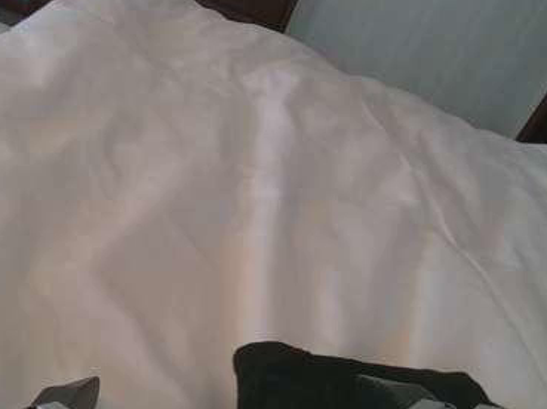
Input: What distance separates point (365,5) from the camera (centimeters)? Digits only.
Output: 330.2
Input: depth of point (165,270)
(Unit: centimeters) Digits only.
Output: 31.9
Input: Compare point (304,183) with point (24,223): which one is closer to the camera?
Output: point (24,223)
